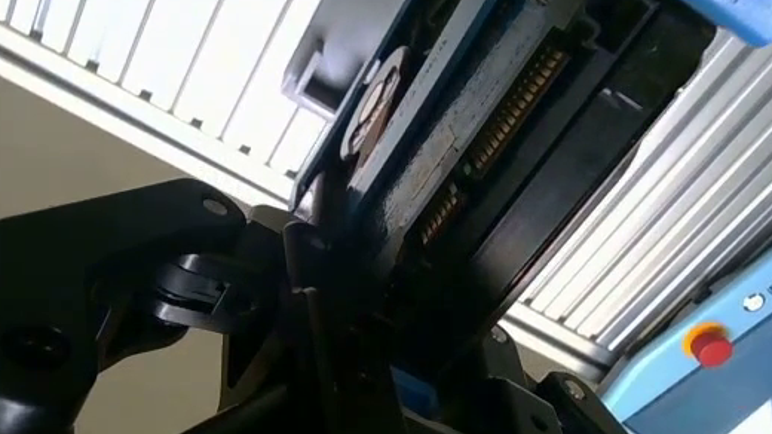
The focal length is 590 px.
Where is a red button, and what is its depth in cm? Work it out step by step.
Position in the image: (711, 348)
Edge pixels: (698, 335), (724, 361)
Size in the image = √((724 − 698)² + (361 − 335)²) = 37 px
Physical size ≈ 2.9 cm
Depth = focal length × physical size ÷ size in the image = 590 × 2.9 ÷ 37 = 46.2 cm
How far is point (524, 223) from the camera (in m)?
0.105
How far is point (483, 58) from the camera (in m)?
0.118
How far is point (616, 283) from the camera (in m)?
0.511
